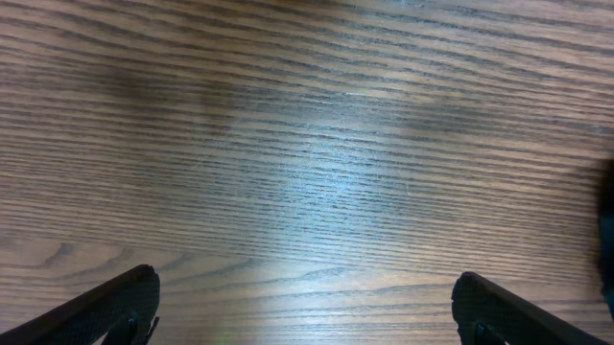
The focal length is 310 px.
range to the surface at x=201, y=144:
123 millimetres.
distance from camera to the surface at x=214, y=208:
142 millimetres.
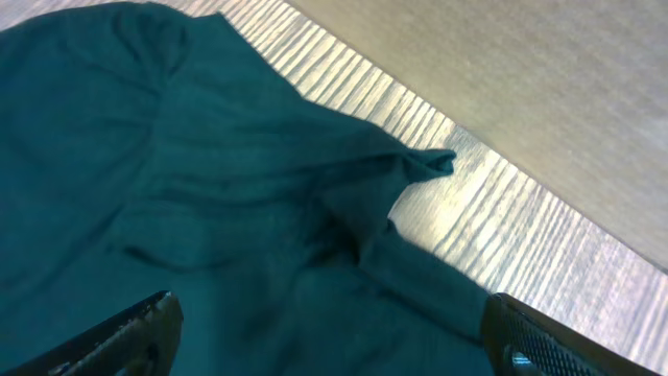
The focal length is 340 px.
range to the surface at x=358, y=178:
187 millimetres.
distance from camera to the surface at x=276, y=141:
190 millimetres.
